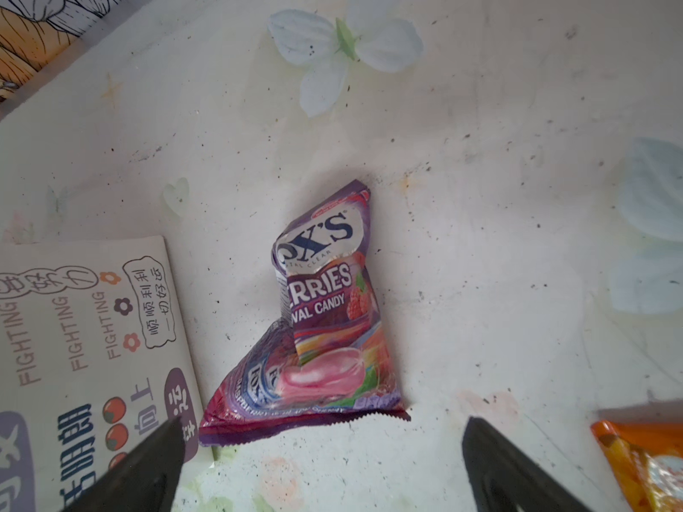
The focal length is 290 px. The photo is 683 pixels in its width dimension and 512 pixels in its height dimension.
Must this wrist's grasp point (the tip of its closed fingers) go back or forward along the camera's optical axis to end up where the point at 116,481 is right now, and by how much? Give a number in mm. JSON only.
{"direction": "back", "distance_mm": 30}

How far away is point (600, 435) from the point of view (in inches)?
6.27

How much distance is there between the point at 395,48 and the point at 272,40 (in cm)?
9.7

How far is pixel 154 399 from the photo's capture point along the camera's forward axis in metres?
0.198

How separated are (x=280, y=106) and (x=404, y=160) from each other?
0.106 metres

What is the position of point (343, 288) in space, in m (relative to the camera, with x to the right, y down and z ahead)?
(0.000, 0.016, 0.151)

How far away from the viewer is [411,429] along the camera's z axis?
0.648 feet

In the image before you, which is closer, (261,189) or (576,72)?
(576,72)

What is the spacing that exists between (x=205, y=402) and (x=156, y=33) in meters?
0.326

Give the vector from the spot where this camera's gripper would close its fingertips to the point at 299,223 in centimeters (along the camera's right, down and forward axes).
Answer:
(-1.9, -7.3, 8.4)

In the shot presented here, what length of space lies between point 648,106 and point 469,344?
0.145 m

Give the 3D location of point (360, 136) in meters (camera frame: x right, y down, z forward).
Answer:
(0.012, -0.078, 0.206)

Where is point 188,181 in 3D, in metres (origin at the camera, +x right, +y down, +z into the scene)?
(-0.141, -0.064, 0.257)

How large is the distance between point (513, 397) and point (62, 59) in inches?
21.79

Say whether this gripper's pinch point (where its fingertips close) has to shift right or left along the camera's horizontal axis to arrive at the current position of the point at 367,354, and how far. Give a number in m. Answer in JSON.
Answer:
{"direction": "right", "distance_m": 0.021}

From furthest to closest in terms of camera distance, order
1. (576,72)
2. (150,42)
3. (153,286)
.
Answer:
(150,42) → (153,286) → (576,72)

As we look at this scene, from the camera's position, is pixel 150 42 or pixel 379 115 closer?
pixel 379 115

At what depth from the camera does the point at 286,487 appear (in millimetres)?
231

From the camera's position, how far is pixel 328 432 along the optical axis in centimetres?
21.8

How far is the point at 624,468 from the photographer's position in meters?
0.153

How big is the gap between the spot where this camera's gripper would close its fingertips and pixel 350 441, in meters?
0.143

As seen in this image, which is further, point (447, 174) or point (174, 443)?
point (447, 174)

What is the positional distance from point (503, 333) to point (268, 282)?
0.554ft

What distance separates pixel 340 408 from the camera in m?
0.171

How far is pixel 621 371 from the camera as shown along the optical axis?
0.162m

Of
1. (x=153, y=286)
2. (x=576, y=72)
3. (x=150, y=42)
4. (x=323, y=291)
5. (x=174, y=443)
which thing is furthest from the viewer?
(x=150, y=42)

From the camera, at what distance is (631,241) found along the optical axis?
0.527 feet
